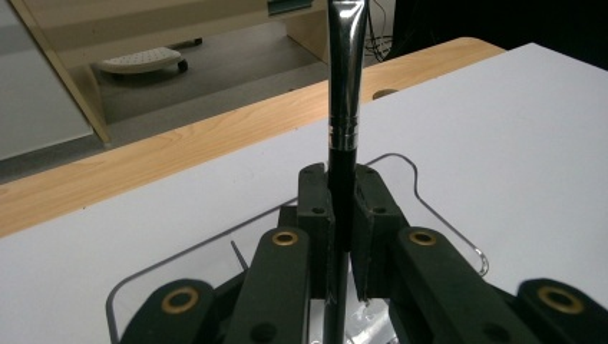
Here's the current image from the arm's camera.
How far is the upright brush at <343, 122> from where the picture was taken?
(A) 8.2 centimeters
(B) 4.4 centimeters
(A) 8.2 centimeters
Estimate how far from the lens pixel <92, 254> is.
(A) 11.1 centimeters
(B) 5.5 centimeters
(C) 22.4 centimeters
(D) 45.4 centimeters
(C) 22.4 centimeters
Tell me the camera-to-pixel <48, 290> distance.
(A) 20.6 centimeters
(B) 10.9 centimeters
(A) 20.6 centimeters
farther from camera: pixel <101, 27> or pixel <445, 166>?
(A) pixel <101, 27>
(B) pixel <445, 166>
(A) pixel <101, 27>
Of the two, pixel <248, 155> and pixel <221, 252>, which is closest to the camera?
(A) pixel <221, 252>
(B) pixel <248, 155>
(A) pixel <221, 252>
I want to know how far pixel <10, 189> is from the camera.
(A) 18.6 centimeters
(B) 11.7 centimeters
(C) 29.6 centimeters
(C) 29.6 centimeters
